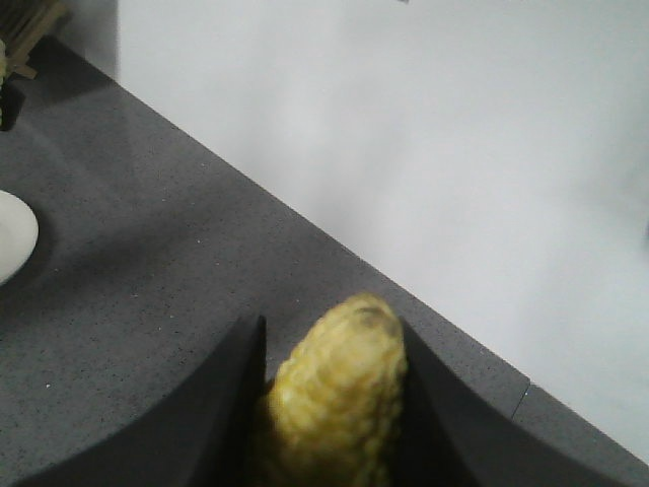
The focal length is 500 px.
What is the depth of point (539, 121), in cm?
49.1
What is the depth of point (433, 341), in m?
0.659
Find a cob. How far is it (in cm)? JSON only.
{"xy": [326, 426], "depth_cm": 8.5}
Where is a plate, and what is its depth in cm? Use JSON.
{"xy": [18, 225], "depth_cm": 63.4}
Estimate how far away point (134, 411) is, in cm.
52.0
